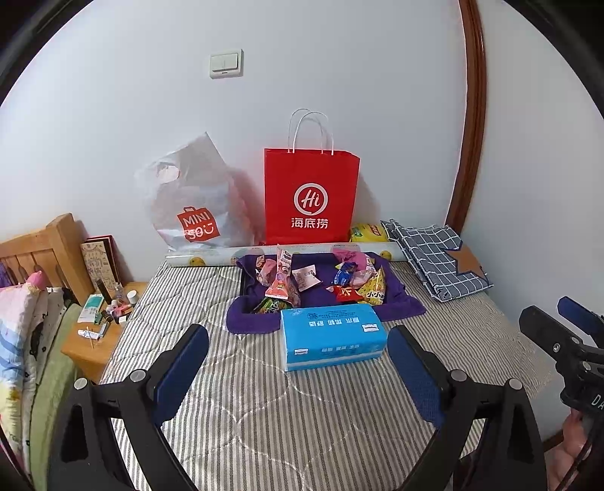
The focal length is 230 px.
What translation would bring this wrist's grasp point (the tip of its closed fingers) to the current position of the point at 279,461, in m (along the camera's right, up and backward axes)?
(-0.022, -0.201, -0.070)

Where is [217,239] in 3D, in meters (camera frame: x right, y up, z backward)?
(-0.200, 0.058, -0.551)

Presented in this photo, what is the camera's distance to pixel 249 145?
565 millimetres

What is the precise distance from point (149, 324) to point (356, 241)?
0.562 metres

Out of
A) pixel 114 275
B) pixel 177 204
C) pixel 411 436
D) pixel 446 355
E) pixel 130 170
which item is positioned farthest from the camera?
pixel 114 275

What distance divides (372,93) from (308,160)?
30.4cm

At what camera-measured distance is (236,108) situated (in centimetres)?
50.2

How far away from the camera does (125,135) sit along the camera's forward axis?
473 millimetres

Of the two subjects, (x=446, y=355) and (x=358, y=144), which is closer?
(x=446, y=355)

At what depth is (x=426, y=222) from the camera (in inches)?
30.12

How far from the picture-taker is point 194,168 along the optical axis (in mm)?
430

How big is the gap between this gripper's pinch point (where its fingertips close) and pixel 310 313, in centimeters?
22.6

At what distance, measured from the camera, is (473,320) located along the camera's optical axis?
412 millimetres

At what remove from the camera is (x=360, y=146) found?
23.61 inches

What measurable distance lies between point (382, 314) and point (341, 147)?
1.528 feet

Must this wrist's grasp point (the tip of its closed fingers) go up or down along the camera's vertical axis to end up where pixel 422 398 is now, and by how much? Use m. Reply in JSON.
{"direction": "down", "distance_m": 0.017}

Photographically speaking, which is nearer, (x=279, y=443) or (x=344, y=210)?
(x=279, y=443)

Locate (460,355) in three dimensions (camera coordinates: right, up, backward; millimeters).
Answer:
(306, -176, -334)

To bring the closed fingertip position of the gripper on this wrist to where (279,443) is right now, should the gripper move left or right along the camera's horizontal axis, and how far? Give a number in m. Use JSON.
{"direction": "left", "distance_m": 0.022}

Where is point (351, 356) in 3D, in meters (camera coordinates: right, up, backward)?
(0.081, -0.143, -0.327)

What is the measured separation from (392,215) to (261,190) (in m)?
0.440

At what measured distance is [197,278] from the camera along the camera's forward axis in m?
0.518

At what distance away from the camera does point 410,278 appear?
0.562 metres

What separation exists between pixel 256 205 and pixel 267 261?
25.4 centimetres

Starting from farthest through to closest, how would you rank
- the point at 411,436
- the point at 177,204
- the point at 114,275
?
the point at 114,275
the point at 177,204
the point at 411,436

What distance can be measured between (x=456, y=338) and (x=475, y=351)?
53 mm
